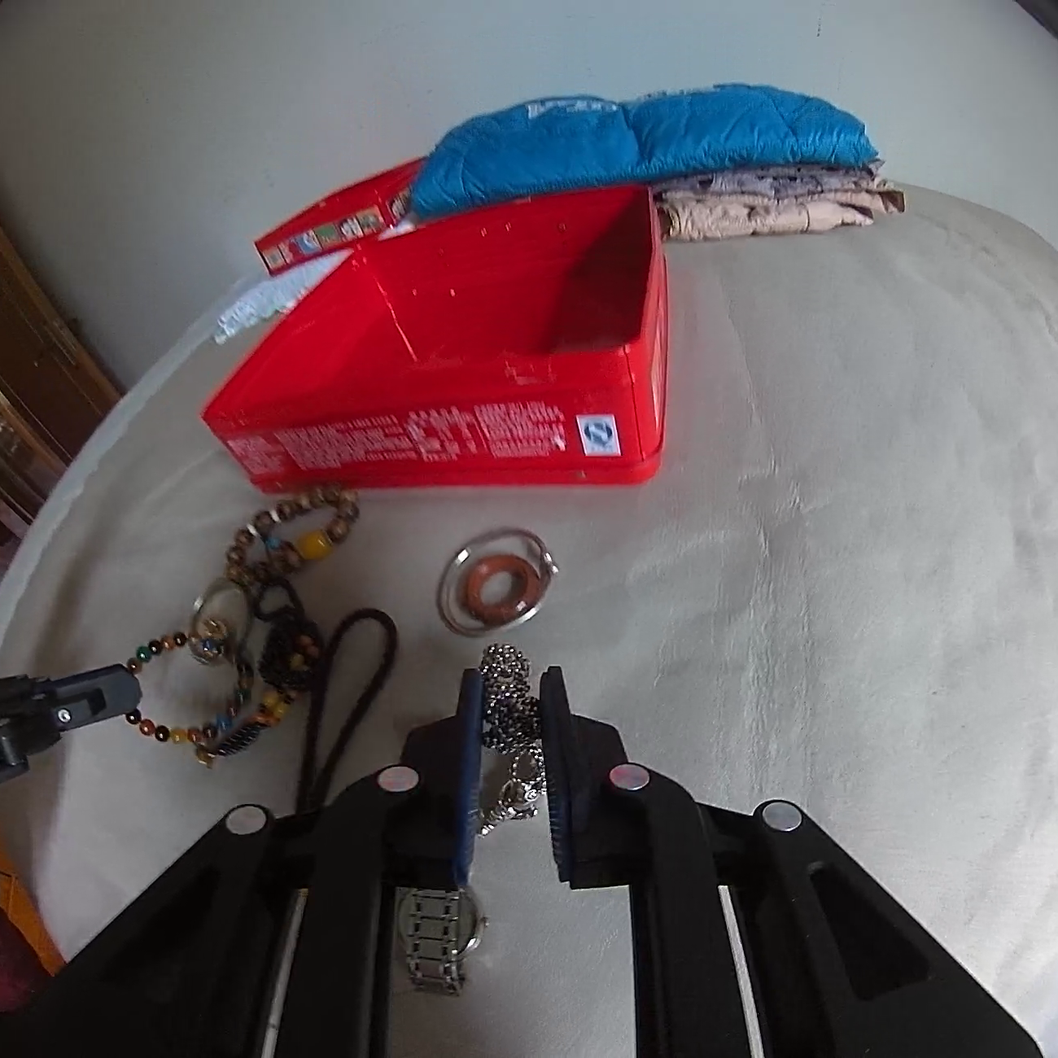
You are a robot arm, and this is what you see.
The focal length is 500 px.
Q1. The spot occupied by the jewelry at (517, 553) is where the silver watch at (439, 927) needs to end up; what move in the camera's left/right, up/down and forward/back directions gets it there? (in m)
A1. right: 0.025 m, up: 0.119 m and forward: 0.082 m

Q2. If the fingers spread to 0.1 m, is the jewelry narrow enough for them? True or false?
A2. true

